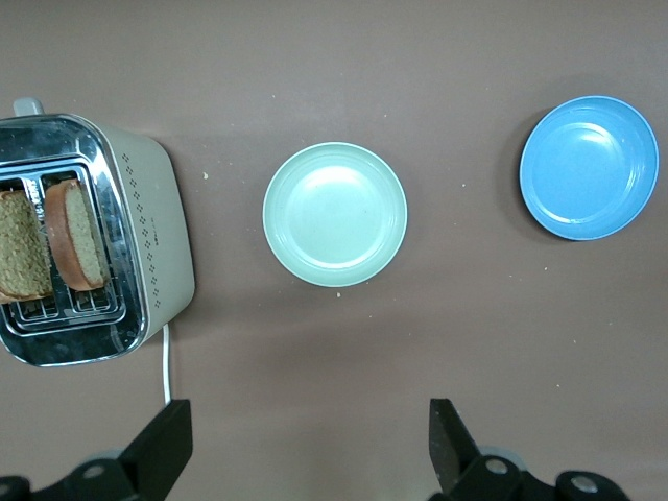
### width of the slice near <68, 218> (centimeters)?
3.9 cm

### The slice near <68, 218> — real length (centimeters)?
9.8 cm

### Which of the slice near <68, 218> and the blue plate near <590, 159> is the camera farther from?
The blue plate

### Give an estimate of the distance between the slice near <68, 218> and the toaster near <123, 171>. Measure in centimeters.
7.6 cm

